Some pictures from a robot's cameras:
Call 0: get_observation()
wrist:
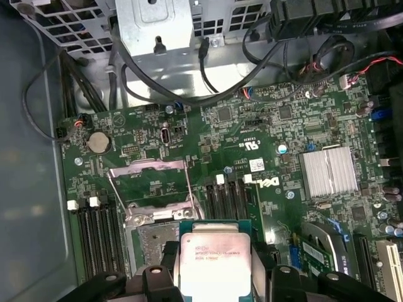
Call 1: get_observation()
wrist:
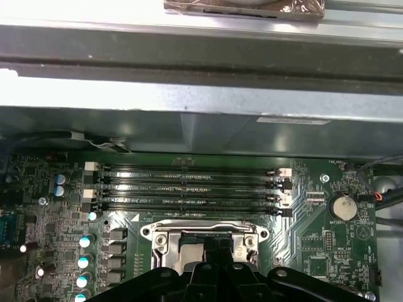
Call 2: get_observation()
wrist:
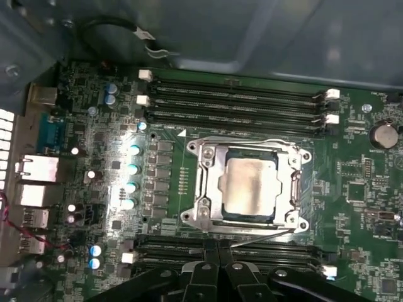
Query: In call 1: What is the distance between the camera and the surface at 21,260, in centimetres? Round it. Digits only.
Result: 18
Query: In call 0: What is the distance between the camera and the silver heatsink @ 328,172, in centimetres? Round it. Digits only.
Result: 23
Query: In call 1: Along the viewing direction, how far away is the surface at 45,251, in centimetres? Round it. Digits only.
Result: 19
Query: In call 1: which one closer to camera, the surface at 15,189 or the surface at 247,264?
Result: surface at 247,264
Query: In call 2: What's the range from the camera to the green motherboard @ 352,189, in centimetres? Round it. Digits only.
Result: 21
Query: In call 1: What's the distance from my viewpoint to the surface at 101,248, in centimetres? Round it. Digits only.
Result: 19
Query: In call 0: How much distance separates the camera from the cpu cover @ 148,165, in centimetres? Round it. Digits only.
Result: 24
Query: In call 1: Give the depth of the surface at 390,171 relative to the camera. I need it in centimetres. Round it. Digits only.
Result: 23
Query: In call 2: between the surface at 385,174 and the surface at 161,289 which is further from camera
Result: surface at 385,174
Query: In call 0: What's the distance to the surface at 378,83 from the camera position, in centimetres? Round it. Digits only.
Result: 23
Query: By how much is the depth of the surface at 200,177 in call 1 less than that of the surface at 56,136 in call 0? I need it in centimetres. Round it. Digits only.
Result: 3
